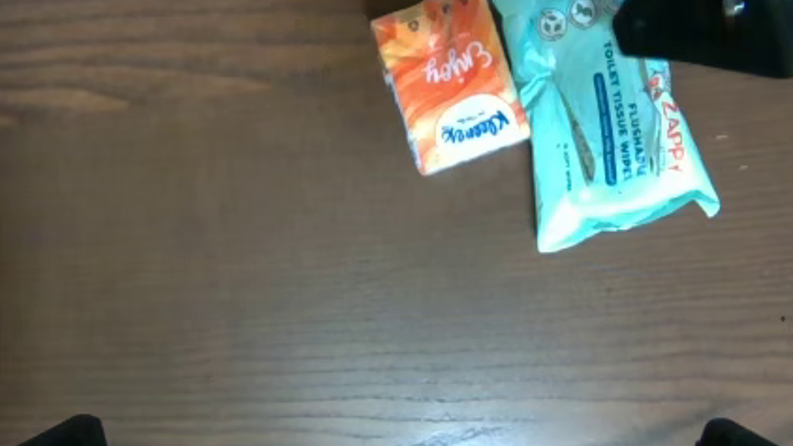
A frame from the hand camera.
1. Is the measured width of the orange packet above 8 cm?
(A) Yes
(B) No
(B) No
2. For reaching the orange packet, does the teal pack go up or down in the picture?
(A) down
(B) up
(B) up
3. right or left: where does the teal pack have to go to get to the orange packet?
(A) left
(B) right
(A) left
